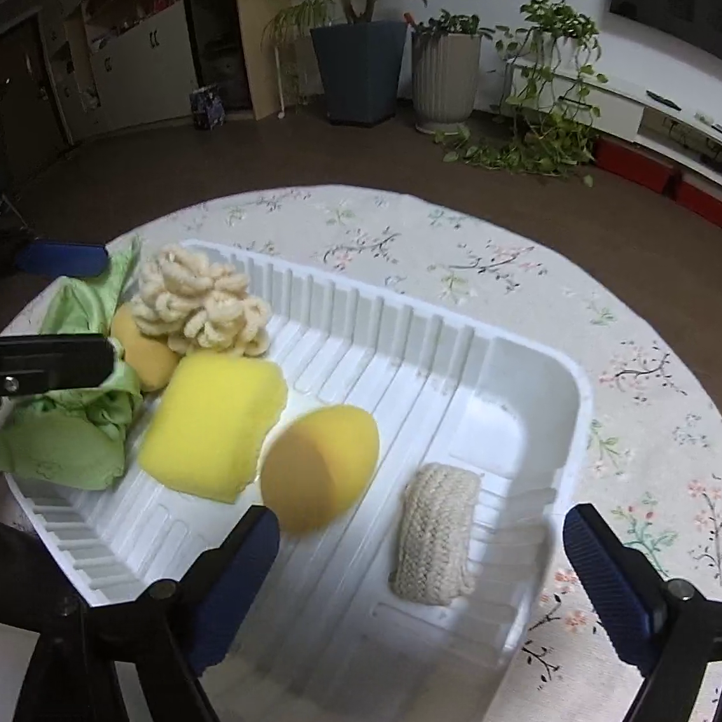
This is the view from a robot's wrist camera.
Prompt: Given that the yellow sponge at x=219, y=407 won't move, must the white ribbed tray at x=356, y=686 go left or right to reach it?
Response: Left.

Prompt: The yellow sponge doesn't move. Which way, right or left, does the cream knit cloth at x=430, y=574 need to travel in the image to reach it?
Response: Left.

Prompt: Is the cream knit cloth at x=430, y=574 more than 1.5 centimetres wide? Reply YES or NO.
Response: YES.

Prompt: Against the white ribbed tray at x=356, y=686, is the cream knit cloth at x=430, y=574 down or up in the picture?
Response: Up.

